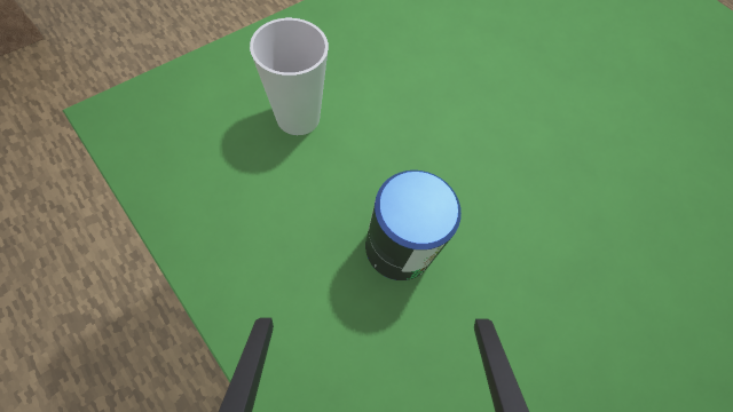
How far off is the can at column 410, row 223 from the cup at column 290, row 56? (Unit: cm) 24.7 cm
what depth is the cup at column 290, row 56 at
(Unit: cm) 44.1 cm
If I'm looking through this camera, how far away is the can at column 410, row 223? (Unit: cm) 32.4 cm
For my depth test, please say which of pixel column 215, row 391 and pixel column 127, row 44 is the farther object. Pixel column 127, row 44
